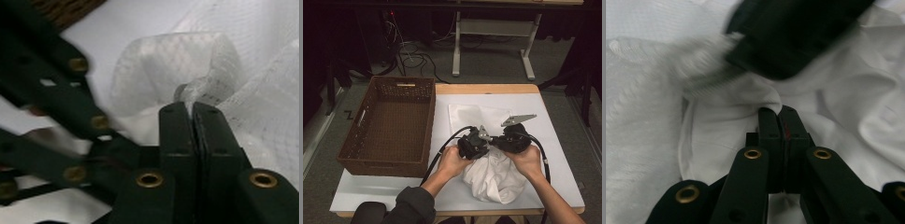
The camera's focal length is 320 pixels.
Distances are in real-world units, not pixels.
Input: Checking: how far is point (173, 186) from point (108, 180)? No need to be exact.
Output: Approx. 59 mm
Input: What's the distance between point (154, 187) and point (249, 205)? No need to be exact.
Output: Approx. 20 mm
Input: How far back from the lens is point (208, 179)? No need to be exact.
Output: Approx. 79 mm
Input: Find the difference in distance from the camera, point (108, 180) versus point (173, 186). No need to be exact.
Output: Approx. 54 mm
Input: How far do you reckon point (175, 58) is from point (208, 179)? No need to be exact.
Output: Approx. 135 mm
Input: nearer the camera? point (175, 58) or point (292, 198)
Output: Point (292, 198)
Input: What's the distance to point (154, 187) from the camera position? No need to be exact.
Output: Approx. 69 mm
